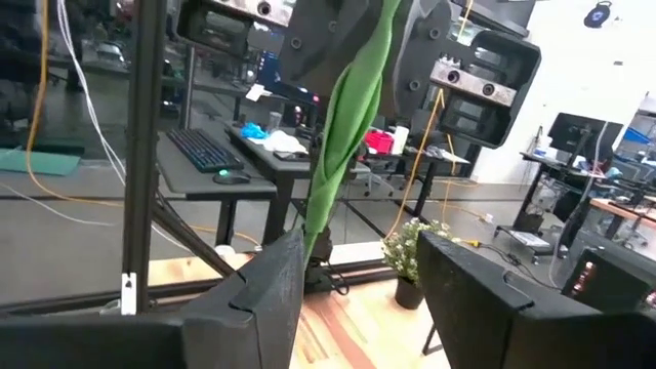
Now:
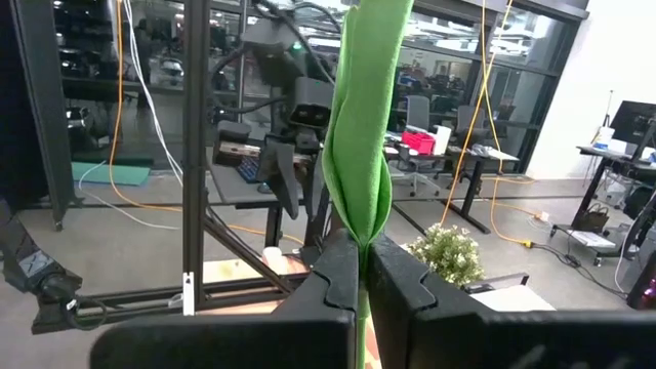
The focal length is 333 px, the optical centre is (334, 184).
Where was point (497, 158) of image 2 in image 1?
[450, 160]
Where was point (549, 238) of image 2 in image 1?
[493, 238]
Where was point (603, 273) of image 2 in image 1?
[539, 270]
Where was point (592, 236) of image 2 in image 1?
[530, 236]
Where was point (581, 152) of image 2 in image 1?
[523, 157]
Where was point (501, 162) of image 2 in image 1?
[454, 164]
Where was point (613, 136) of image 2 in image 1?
[550, 144]
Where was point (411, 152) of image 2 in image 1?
[370, 150]
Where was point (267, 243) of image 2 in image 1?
[217, 241]
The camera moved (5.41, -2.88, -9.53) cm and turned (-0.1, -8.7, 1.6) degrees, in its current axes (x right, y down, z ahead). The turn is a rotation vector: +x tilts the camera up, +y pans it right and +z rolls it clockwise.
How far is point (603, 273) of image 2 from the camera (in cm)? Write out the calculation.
In image 1: (539, 270)
Lens distortion: small
Corrected for the turn = (539, 270) rotated by (0.1, 8.7, -1.6) degrees = (619, 272)
Shift in x = 619 - 603 = 16 px
Pixels from centre = 619 - 334 = 285 px
Depth = (focal length * move right - pixels from centre * move ahead) / shift = (333 * 5.41 - 285 * (-9.53)) / 16 = (1801.53 - (-2716.05)) / 16 = 4517.58 / 16 = 282.3 cm
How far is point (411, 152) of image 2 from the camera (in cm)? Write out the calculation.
In image 1: (370, 150)
Lens distortion: small
Corrected for the turn = (370, 150) rotated by (0.1, 8.7, -1.6) degrees = (421, 147)
Shift in x = 421 - 411 = 10 px
Pixels from centre = 421 - 334 = 87 px
Depth = (focal length * move right - pixels from centre * move ahead) / shift = (333 * 5.41 - 87 * (-9.53)) / 10 = (1801.53 - (-829.11)) / 10 = 2630.64 / 10 = 263.1 cm
